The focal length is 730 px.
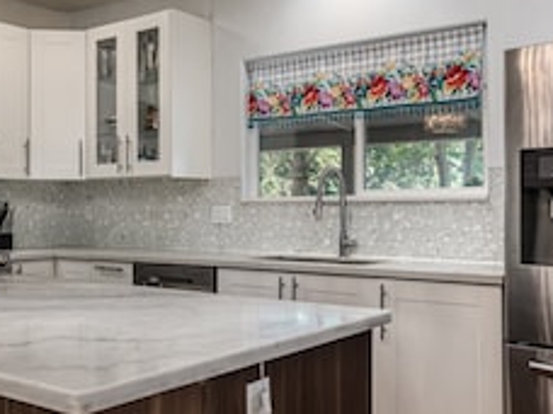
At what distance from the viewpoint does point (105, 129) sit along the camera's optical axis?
4.69 m

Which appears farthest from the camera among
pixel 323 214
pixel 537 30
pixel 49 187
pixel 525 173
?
pixel 49 187

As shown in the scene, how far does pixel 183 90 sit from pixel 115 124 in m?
0.58

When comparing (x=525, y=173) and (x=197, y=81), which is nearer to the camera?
(x=525, y=173)

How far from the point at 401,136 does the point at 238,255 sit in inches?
45.3

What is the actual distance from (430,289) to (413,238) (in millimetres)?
668

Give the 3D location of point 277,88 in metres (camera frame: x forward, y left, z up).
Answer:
(4.37, 0.01, 0.71)

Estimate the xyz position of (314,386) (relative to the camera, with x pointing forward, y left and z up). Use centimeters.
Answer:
(172, -8, -42)

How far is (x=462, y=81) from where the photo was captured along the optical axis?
12.2 ft

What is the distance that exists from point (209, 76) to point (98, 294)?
2657mm

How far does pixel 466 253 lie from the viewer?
12.1 ft

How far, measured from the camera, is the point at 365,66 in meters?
4.04

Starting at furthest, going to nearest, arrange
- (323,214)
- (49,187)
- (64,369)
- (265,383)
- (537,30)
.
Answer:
(49,187), (323,214), (537,30), (265,383), (64,369)

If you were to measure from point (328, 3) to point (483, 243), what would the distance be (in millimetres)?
1561

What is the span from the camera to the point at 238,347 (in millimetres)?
1377

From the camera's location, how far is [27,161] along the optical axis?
462 centimetres

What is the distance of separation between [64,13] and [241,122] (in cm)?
193

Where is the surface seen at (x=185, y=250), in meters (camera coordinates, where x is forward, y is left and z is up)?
(4.72, 0.61, -0.28)

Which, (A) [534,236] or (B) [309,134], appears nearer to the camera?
(A) [534,236]

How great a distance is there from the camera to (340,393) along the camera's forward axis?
72.0 inches

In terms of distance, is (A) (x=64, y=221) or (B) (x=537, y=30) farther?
(A) (x=64, y=221)

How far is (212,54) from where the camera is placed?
458 cm

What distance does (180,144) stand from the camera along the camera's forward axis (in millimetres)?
4360
